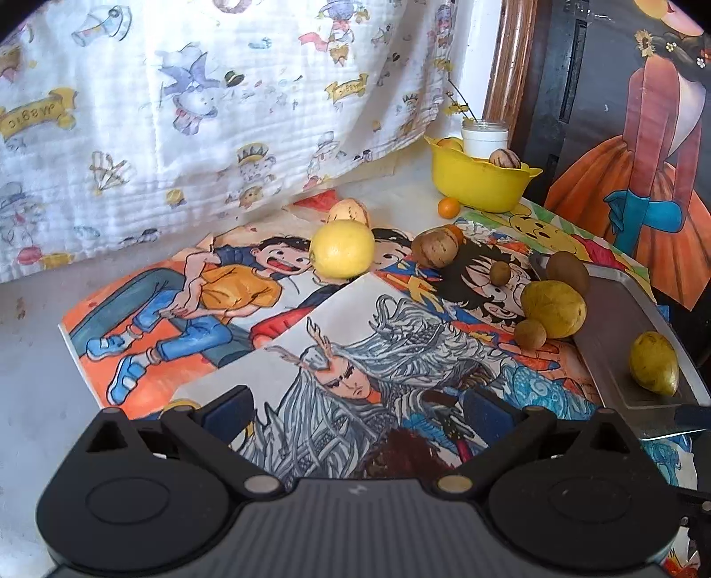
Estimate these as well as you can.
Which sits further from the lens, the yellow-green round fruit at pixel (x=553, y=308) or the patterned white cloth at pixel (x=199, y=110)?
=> The yellow-green round fruit.
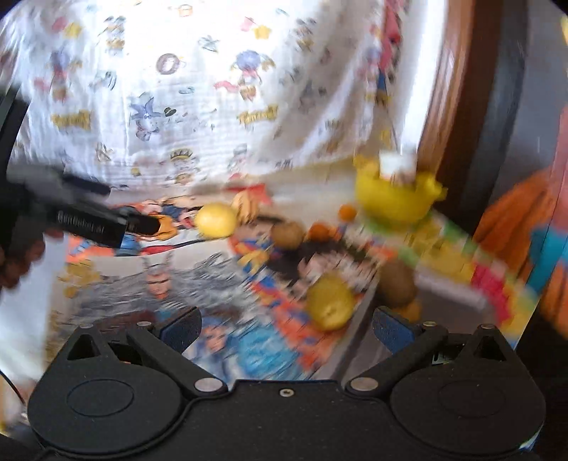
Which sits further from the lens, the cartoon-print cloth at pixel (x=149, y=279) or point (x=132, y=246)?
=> Point (x=132, y=246).
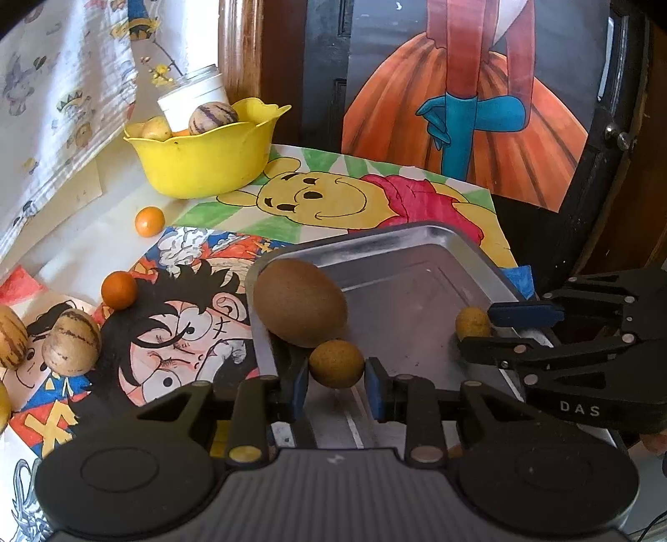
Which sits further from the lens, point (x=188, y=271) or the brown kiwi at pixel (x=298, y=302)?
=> Point (x=188, y=271).
